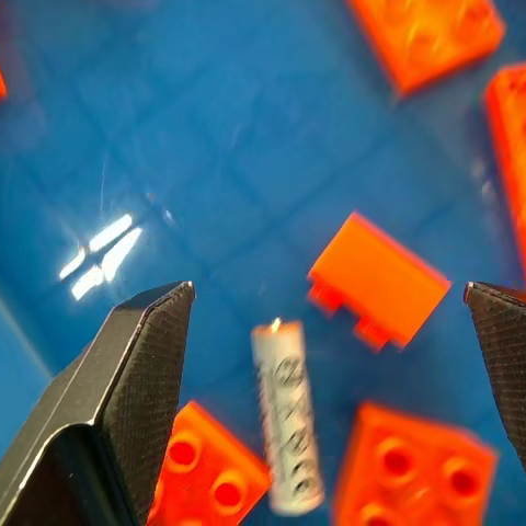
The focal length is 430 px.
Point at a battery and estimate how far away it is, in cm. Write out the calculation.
Position in the image: (297, 492)
Edges: (262, 420), (312, 414)
Size in the image = sqrt((312 - 262)^2 + (420 - 414)^2) = 50 px
Physical size: about 1.3 cm
Distance = focal length * physical size / size in the image = 430 * 1.3 / 50 = 11.2 cm
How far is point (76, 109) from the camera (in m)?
0.135
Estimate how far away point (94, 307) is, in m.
0.128
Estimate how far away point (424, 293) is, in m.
0.108
